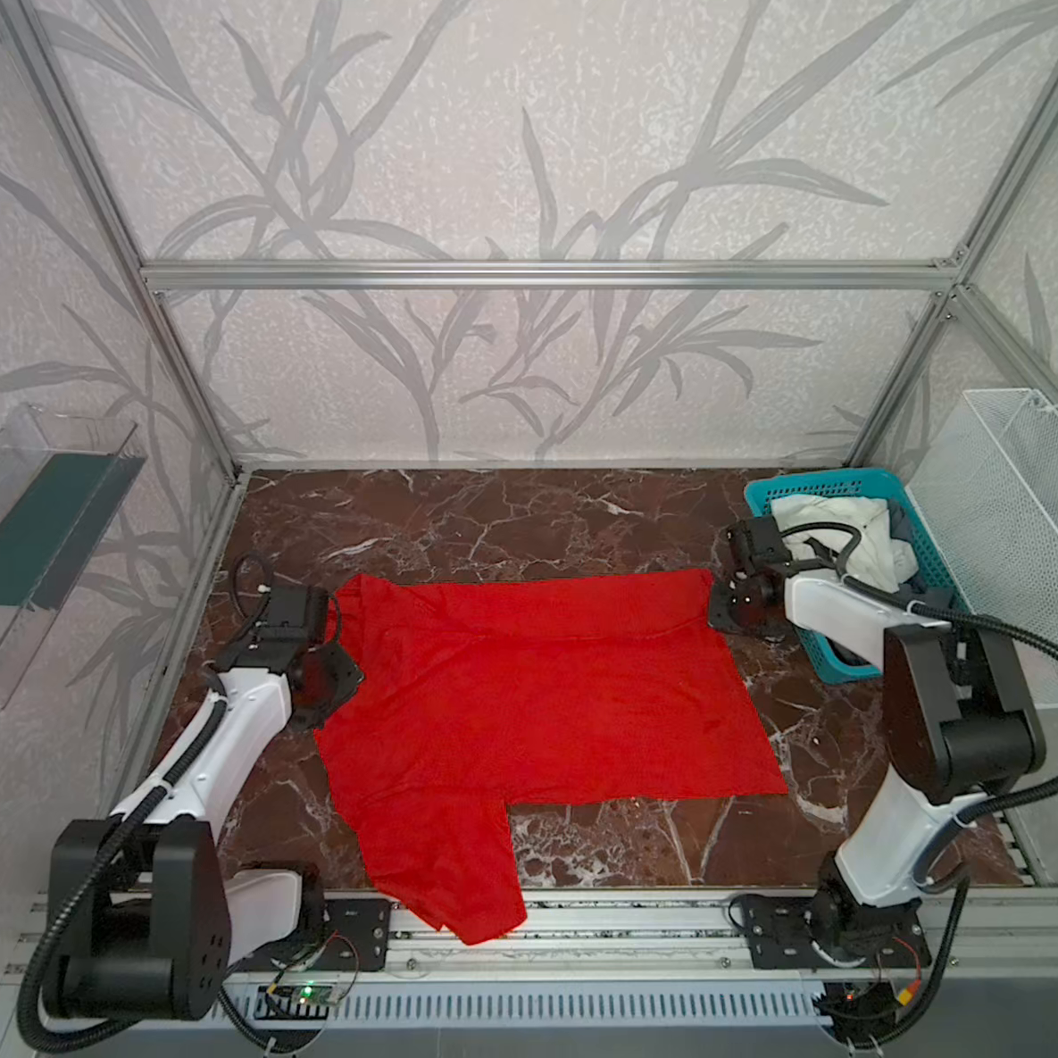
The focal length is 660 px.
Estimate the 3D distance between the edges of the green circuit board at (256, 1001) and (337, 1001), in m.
0.090
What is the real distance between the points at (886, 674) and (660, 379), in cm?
72.2
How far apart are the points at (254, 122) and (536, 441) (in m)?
0.658
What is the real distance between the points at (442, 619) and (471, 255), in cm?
55.1
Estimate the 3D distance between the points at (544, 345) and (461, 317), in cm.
14.6
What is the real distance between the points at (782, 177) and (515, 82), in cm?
37.8
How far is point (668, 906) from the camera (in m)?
0.783
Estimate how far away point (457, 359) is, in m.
1.115
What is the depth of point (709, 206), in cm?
92.3
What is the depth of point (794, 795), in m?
0.856
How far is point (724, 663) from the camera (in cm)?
98.0
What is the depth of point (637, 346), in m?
1.102
